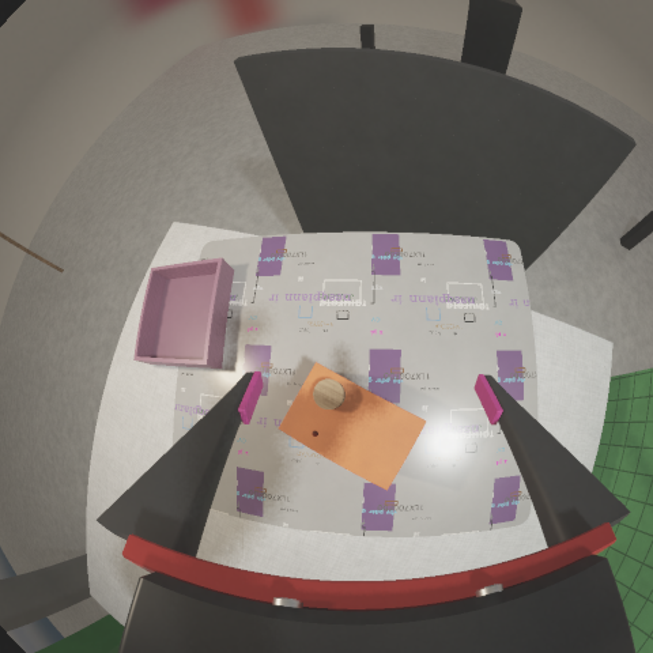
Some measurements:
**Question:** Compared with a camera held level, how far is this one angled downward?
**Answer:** 72°

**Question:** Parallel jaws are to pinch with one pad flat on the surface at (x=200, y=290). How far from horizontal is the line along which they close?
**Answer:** 90°

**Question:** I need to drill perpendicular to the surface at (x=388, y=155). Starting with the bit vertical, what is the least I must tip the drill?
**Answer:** 90°

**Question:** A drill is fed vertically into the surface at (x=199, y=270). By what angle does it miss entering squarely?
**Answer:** 84°

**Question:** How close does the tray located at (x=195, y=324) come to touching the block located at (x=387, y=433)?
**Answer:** 12 cm

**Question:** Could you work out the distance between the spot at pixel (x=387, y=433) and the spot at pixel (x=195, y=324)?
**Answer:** 28 cm

